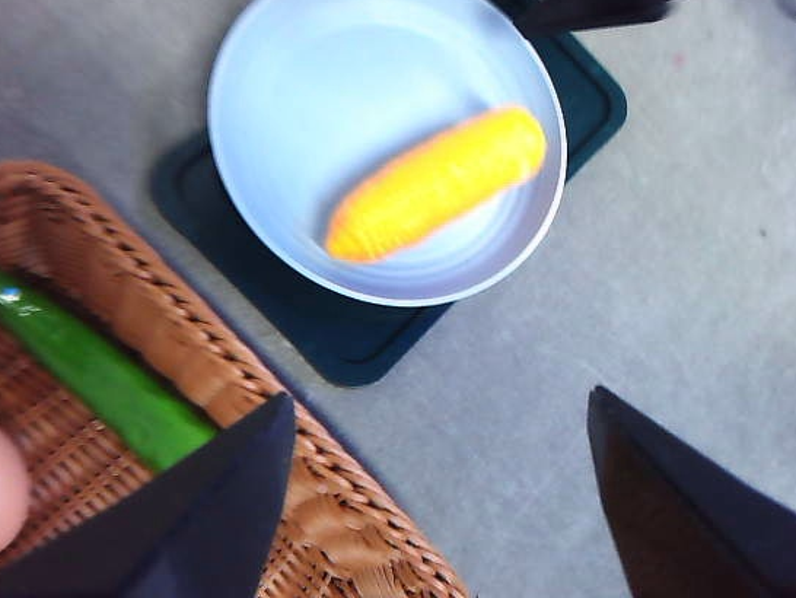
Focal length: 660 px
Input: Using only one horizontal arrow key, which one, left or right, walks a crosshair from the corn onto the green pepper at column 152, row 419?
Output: left
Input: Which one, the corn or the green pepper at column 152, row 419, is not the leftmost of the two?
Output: the corn
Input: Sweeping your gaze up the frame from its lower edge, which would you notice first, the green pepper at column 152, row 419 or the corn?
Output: the green pepper
